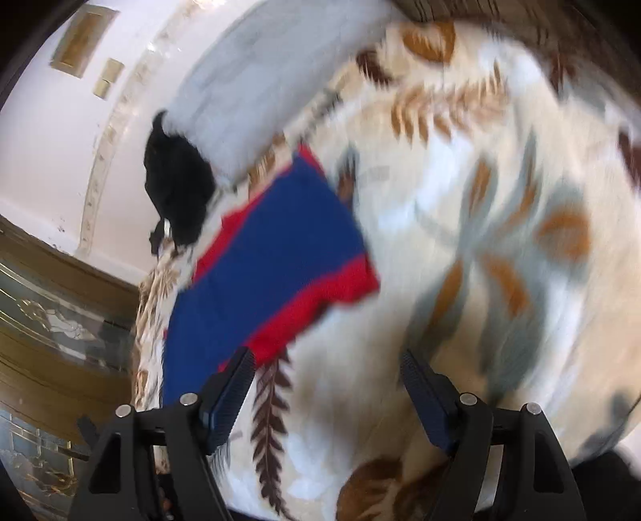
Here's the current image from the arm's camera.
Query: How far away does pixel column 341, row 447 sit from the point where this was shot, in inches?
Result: Somewhere near 5.4in.
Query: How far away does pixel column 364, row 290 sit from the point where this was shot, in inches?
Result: Somewhere near 6.8in.
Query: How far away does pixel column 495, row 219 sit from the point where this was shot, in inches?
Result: Somewhere near 4.7in.
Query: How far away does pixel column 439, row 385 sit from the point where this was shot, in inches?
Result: Somewhere near 3.1in.
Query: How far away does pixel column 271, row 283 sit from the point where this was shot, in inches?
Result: Somewhere near 9.6in.
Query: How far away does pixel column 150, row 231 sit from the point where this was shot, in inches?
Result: Somewhere near 40.6in.
